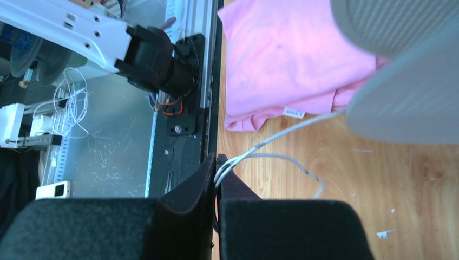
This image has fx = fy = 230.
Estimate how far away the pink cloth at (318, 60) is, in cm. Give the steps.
Actual size ≈ 21.2 cm
Endpoints: (226, 66), (374, 57)
Apparent size = √((374 - 226)² + (66 - 57)²) = 148 px
Depth = focal length × actual size / apparent size = 230 × 21.2 / 148 = 32.9 cm
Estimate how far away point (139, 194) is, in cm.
46.0
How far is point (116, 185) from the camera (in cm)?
50.4
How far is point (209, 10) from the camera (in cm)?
46.3
